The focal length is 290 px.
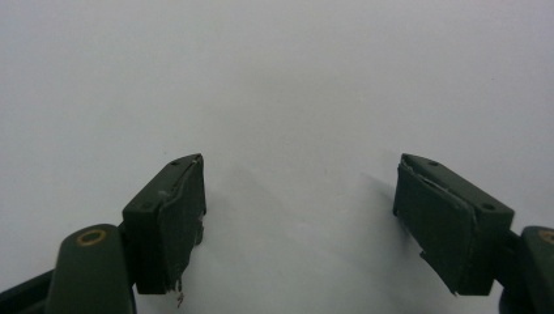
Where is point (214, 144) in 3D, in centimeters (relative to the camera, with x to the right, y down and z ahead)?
(-2.8, -0.6, 13.1)

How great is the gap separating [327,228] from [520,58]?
164 millimetres

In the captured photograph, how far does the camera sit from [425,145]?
0.135 metres

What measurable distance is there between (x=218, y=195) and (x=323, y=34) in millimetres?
117

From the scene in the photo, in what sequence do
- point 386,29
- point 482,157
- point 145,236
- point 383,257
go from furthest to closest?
point 386,29, point 482,157, point 383,257, point 145,236

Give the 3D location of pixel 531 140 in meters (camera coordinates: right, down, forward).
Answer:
(0.127, -0.008, 0.140)

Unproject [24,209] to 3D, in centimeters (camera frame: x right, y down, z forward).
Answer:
(-10.0, 2.1, 11.2)

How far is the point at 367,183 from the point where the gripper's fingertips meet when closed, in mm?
34

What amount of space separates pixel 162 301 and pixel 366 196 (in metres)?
0.087

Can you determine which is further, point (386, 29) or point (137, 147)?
point (386, 29)

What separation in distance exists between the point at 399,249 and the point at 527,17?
0.634 ft

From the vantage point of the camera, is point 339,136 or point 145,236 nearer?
point 145,236

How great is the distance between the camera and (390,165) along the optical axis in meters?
0.129

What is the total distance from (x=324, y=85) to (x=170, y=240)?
0.113 meters

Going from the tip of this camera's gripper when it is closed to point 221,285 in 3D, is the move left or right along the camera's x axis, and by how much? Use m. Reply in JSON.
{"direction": "left", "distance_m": 0.029}

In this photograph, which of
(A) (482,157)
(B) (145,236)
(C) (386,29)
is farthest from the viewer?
(C) (386,29)

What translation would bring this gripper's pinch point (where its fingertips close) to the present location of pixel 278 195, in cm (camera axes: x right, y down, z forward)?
(-0.8, 1.0, 0.7)

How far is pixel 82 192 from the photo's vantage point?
116mm

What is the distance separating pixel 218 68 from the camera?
15.4 cm

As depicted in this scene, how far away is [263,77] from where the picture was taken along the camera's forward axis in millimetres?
152

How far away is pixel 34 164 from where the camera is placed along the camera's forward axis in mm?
122

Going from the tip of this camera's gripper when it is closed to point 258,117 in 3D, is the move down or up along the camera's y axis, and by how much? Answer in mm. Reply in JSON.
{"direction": "up", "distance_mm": 26}

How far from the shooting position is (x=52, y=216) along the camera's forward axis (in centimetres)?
11.1

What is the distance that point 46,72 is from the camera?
0.147m

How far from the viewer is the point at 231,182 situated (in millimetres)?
122

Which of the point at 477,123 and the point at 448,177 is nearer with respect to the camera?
the point at 448,177
